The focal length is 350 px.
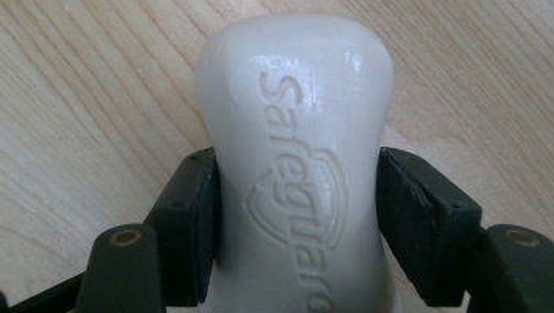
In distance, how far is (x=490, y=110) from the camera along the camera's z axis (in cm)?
10.9

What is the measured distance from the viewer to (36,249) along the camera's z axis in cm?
10.7

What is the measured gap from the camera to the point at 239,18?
0.110 meters

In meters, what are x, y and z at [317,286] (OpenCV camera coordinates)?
(0.008, 0.027, 0.074)

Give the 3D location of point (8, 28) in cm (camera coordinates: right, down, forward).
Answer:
(-8.5, -4.1, 10.9)

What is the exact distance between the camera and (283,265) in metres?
0.074

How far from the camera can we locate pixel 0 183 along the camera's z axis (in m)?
0.108

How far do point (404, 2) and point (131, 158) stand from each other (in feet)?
0.322

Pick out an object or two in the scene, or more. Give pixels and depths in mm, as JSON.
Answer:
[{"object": "soap", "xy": [299, 126], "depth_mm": 73}]

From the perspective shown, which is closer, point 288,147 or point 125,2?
point 288,147

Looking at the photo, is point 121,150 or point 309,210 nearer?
point 309,210

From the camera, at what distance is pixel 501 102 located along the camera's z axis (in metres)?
0.109

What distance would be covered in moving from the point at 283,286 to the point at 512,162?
0.084 metres

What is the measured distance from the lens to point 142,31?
109 mm

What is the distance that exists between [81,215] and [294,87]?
80 mm

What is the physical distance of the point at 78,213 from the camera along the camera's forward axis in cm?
10.8

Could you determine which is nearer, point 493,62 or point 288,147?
point 288,147
